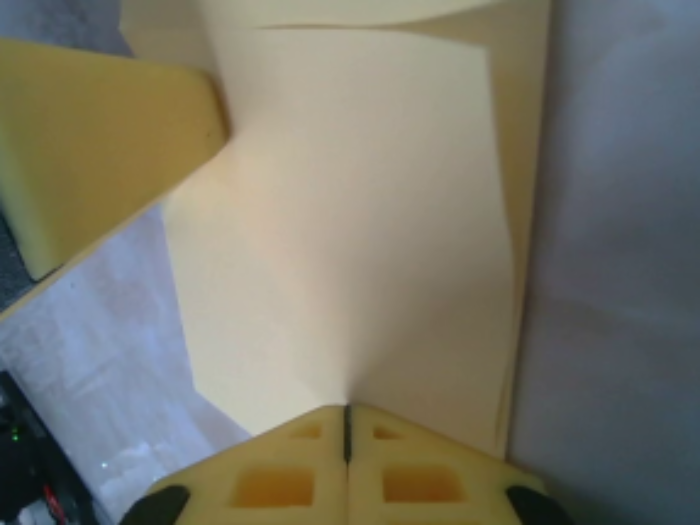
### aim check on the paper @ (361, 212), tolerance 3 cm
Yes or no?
no

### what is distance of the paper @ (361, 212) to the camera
7.7 cm

